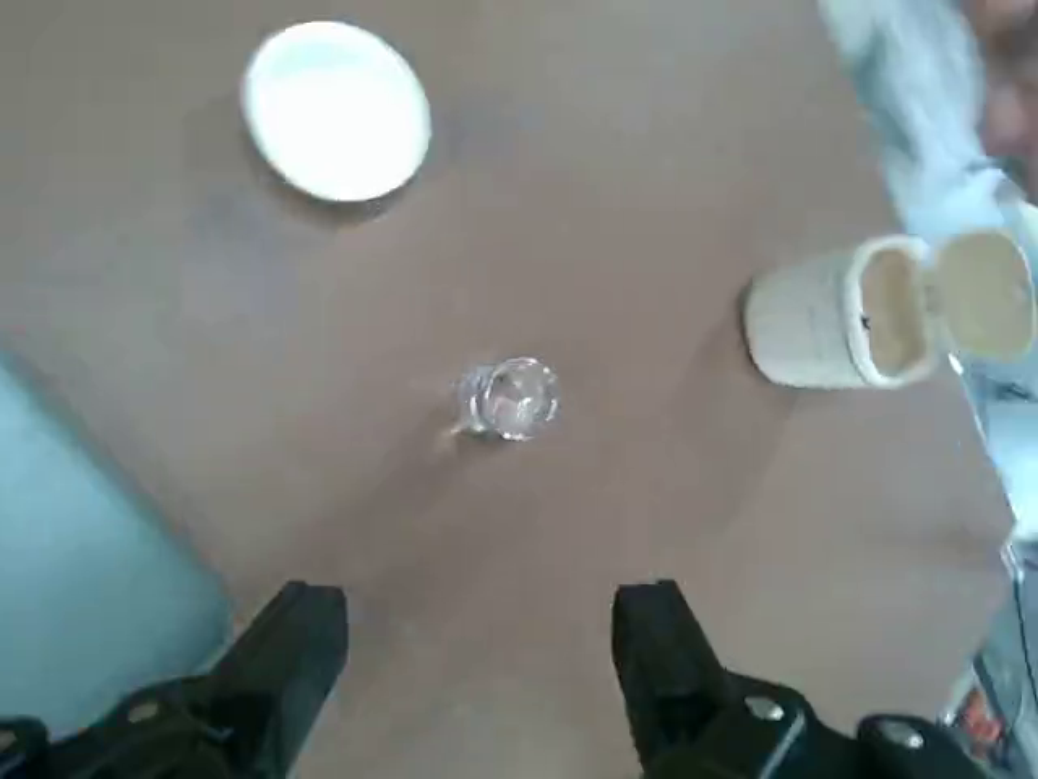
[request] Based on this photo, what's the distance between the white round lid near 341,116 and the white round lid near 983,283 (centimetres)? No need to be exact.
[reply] 53 cm.
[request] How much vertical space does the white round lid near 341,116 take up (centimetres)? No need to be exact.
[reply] 4 cm.
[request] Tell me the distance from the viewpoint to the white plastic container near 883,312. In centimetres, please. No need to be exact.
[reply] 59 cm.
